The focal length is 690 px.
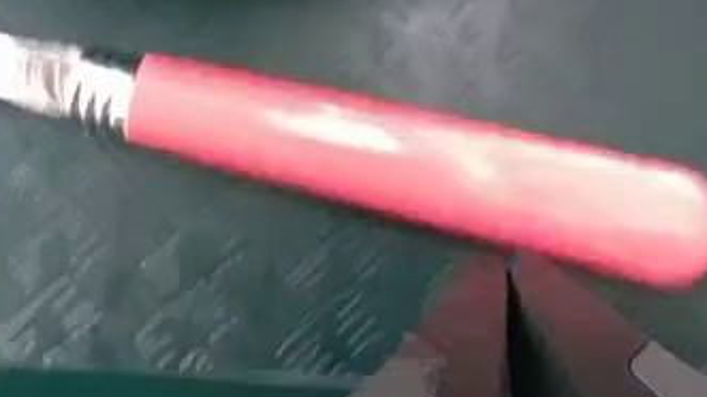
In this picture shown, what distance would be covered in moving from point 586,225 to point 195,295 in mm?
62

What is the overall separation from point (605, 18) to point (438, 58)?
0.100 feet

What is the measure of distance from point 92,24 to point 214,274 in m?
0.045

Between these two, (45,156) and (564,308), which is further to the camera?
(45,156)

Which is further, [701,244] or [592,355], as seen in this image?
[701,244]

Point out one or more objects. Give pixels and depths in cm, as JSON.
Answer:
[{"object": "fork", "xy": [409, 173], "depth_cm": 10.3}]

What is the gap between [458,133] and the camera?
0.104 metres

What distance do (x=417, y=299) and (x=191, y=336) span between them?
0.036 meters

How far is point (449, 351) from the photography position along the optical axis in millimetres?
72

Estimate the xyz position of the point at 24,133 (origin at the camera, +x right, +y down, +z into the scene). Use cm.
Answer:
(-5.1, -1.0, 11.7)

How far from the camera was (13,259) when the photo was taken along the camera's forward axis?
0.116 meters

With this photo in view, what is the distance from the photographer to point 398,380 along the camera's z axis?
0.067 m

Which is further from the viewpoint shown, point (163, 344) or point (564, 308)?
point (163, 344)

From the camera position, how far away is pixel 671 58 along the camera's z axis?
0.375 ft

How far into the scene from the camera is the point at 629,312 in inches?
4.36

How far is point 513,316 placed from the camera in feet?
0.282

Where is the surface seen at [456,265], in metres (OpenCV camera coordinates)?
(0.017, 0.011, 0.113)

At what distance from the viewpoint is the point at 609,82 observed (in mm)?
114
